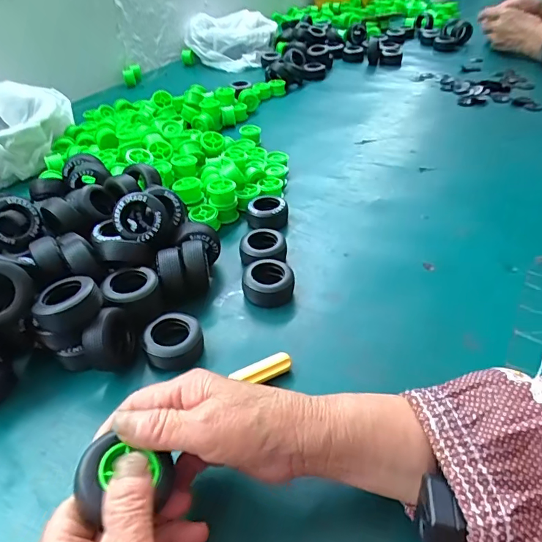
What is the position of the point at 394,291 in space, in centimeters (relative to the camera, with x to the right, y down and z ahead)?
(11.9, 2.0, 43.6)

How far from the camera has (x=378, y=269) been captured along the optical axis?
0.467 meters

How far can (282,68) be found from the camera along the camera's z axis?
91.2cm

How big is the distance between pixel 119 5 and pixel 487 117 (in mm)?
773

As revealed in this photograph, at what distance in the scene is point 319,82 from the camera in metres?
0.957

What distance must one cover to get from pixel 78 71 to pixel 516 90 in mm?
953

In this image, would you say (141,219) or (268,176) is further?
(268,176)

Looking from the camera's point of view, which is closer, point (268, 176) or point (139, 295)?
point (139, 295)

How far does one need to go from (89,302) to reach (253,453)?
0.615 ft

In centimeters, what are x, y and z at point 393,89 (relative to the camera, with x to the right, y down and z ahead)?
(24.4, -36.2, 90.2)

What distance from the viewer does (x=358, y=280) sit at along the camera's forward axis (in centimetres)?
45.2

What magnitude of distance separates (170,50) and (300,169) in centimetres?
66.3

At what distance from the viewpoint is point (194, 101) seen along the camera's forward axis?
2.456ft

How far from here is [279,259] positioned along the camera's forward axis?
44.5 cm

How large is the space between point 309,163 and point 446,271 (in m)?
0.278

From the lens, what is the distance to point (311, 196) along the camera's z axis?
0.583 meters

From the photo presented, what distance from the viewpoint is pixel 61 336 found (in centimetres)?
35.1

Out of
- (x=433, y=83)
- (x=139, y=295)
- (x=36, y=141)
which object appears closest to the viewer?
(x=139, y=295)

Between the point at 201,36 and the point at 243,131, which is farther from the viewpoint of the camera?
the point at 201,36

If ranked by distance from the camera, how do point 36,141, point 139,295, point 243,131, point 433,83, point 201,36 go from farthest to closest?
point 201,36, point 433,83, point 243,131, point 36,141, point 139,295

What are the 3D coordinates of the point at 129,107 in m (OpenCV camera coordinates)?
(-0.254, -0.294, 0.815)

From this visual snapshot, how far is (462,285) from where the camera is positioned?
1.436 ft

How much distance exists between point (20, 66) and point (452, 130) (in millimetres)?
1017
